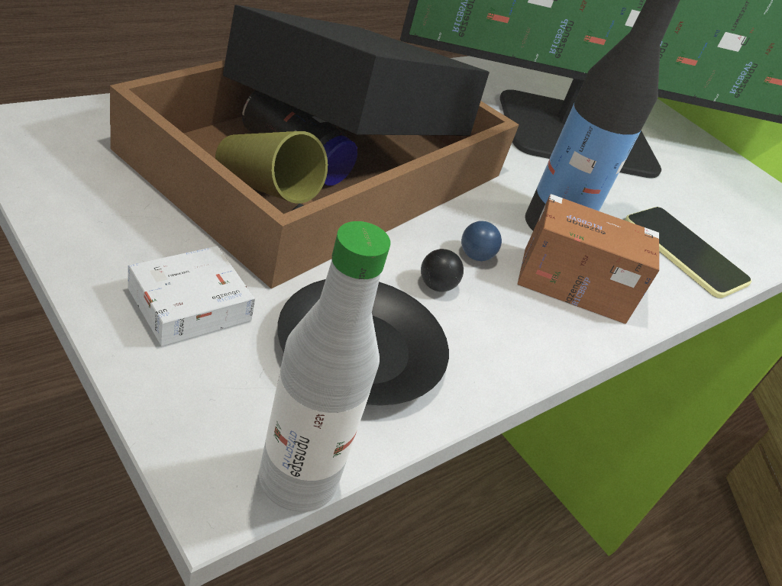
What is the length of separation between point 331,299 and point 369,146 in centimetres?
53.2

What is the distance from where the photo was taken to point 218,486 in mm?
543

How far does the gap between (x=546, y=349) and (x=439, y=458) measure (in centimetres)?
17.5

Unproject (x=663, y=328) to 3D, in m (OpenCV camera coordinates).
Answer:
(0.290, 0.038, 0.804)

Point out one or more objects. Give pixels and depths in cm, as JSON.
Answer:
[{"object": "box", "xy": [189, 294], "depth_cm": 63.6}, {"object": "ball", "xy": [442, 270], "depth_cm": 73.1}]

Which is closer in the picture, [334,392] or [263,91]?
[334,392]

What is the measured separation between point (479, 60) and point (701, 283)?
0.534 metres

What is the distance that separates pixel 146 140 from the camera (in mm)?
752

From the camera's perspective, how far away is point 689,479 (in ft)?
6.063

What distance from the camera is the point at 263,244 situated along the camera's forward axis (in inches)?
27.03

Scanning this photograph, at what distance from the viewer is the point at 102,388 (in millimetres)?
581

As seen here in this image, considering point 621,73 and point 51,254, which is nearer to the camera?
point 51,254

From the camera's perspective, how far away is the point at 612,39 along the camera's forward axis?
99.2 cm

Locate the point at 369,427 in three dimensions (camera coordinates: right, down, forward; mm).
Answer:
(-18, 109, 614)

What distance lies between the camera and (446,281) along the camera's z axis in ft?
2.411

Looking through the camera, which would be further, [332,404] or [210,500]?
[210,500]

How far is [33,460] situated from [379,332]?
3.564 feet

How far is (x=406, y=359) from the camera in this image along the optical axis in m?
0.675
